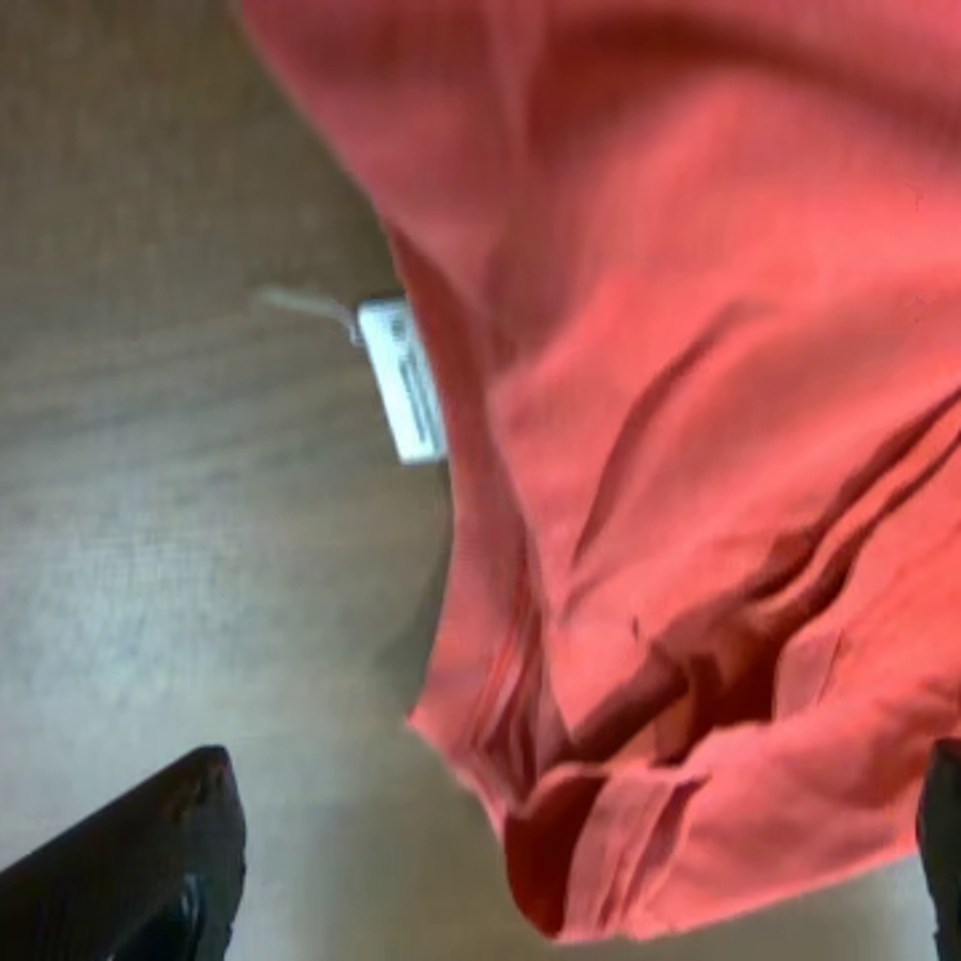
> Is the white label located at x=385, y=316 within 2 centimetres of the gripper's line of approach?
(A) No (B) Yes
A
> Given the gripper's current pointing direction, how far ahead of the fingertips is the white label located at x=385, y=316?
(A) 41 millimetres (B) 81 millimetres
B
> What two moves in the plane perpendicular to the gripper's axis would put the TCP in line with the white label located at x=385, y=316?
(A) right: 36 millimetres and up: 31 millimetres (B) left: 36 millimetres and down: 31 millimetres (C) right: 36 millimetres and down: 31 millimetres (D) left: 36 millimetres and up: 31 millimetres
D
